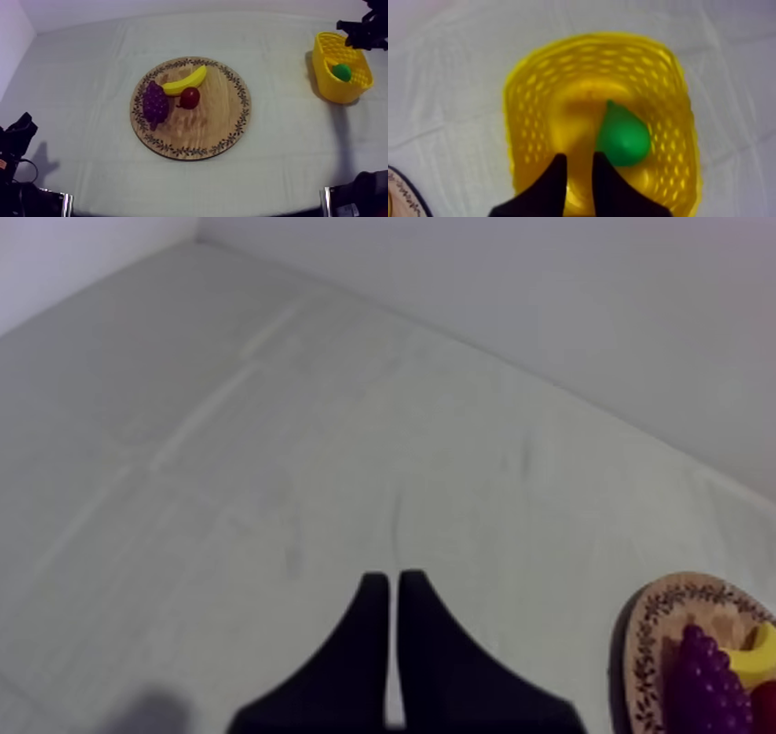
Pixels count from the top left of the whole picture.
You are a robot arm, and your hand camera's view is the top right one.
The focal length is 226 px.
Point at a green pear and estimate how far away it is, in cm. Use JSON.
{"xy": [622, 139], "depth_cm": 24.3}
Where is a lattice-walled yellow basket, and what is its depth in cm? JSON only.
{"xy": [527, 87], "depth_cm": 22.8}
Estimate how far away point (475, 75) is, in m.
0.312
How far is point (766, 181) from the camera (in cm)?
28.3
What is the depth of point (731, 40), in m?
0.321
